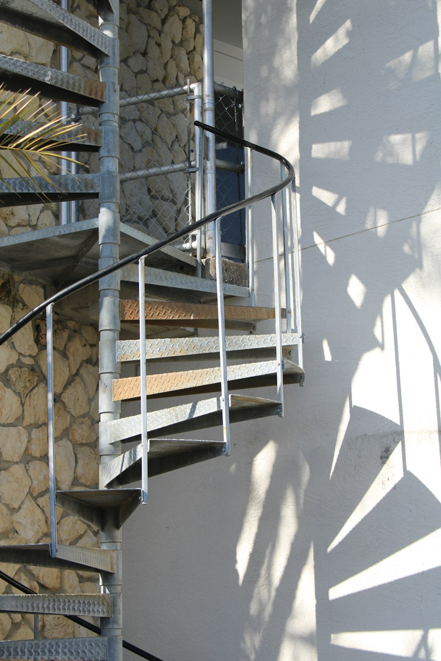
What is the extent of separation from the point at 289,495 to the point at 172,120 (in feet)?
9.72

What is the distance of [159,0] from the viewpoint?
18.2ft

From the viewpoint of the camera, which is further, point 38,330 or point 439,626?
point 38,330

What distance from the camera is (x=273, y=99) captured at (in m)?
4.30

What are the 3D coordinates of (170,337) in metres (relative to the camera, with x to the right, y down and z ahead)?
(-0.30, 0.04, 4.62)

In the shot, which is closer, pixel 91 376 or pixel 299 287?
pixel 299 287

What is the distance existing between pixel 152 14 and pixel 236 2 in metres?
0.60

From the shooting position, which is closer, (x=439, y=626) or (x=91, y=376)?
(x=439, y=626)

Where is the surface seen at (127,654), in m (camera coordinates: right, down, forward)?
(-0.52, 1.81, 4.28)

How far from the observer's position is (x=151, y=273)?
3.57 metres

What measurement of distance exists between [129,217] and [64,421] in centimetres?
152

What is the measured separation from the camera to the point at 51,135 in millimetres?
2762

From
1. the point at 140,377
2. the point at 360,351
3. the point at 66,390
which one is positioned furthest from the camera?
the point at 66,390

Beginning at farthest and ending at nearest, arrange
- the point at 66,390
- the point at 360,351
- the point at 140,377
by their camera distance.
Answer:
the point at 66,390 > the point at 360,351 > the point at 140,377

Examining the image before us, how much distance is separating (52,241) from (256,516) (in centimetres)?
172

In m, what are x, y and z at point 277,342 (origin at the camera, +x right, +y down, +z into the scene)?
(0.24, 0.05, 3.28)

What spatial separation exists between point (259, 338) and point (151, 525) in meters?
1.51

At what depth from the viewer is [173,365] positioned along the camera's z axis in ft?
14.8

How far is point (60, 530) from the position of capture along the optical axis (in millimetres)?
4207

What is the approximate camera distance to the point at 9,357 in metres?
3.99

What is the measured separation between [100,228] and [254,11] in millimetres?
1924

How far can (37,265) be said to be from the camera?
3934 mm

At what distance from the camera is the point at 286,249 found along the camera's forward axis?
12.4 ft
